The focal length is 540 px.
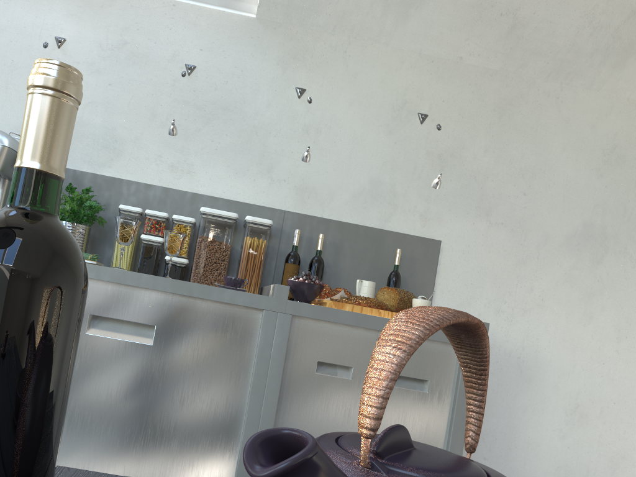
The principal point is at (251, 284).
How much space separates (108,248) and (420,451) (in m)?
2.32

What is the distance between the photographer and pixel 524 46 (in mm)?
2578

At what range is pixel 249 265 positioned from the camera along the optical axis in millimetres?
2412

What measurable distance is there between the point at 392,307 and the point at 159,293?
3.07 ft

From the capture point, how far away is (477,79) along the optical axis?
266 cm

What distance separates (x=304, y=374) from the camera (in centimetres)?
200

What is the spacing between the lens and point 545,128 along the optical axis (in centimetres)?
267

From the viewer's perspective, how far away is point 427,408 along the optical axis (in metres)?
2.03

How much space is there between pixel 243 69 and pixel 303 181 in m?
0.59

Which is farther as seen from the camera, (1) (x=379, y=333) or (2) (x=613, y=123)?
(2) (x=613, y=123)

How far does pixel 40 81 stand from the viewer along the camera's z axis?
358 millimetres

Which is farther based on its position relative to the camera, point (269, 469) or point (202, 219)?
point (202, 219)

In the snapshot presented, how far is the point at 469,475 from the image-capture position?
28 centimetres

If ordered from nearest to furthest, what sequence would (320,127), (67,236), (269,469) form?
(269,469) < (67,236) < (320,127)

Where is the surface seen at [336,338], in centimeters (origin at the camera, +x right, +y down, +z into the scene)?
(32, 20, 201)

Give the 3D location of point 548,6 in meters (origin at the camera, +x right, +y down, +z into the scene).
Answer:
(1.35, -1.26, 2.45)

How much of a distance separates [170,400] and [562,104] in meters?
2.38

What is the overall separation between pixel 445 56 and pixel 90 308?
206 cm

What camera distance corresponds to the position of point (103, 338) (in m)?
1.95

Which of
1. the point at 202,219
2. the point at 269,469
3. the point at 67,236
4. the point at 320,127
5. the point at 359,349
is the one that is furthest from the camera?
the point at 320,127

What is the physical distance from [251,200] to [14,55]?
4.15ft

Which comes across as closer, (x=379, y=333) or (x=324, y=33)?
(x=379, y=333)

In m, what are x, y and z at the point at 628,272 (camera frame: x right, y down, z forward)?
(1.87, -0.06, 2.69)
